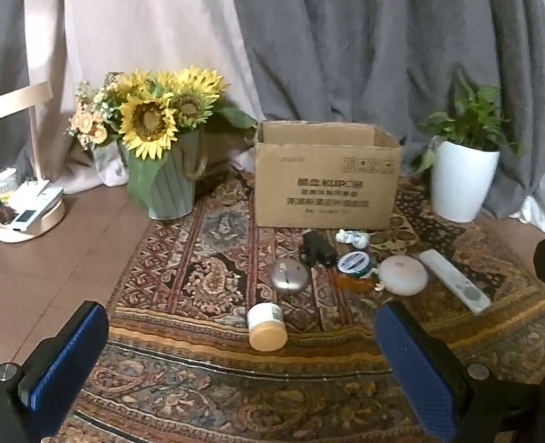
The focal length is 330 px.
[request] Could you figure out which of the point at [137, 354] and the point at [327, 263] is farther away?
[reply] The point at [327, 263].
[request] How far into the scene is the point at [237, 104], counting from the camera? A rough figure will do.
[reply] 63 cm.
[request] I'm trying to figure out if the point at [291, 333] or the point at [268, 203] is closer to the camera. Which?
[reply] The point at [291, 333].
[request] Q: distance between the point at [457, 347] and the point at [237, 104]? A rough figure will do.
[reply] 57 cm.
